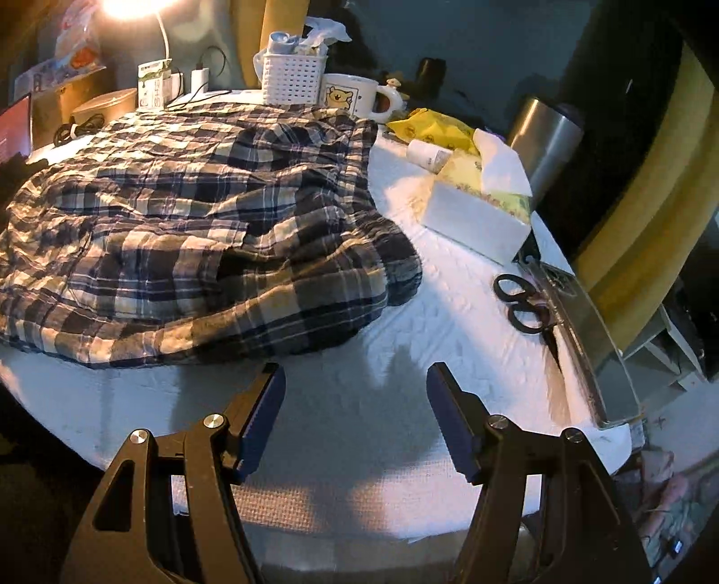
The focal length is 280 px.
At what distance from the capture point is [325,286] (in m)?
0.122

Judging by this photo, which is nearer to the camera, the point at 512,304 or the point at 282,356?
the point at 282,356

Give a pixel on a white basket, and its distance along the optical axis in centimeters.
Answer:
(295, 81), 34.0 centimeters

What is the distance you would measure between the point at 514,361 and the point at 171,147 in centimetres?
42.6

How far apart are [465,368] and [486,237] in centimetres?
11.9

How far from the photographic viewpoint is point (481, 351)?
0.546 ft

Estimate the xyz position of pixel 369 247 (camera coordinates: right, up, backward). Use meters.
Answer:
(0.007, 0.024, -0.141)

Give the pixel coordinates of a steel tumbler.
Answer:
(546, 139)

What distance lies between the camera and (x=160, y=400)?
0.112 meters

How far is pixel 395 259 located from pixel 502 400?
0.363ft

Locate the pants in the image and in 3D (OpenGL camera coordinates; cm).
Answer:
(193,224), at (-12.0, 5.1, -17.4)

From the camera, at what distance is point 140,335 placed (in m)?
0.115

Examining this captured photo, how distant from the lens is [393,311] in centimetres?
17.4

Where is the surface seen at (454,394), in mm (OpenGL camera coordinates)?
(35, -36, -89)

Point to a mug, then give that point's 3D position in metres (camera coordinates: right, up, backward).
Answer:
(354, 99), at (-0.003, 0.317, -0.370)

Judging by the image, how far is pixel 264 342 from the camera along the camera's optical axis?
0.119m

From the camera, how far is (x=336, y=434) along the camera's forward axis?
0.122m

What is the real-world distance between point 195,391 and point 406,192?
0.858 feet

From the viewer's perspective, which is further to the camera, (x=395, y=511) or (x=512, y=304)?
(x=512, y=304)

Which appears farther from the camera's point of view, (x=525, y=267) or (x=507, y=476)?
(x=525, y=267)

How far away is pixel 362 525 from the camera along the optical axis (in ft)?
0.308

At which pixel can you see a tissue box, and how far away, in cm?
(476, 211), 20.3 cm
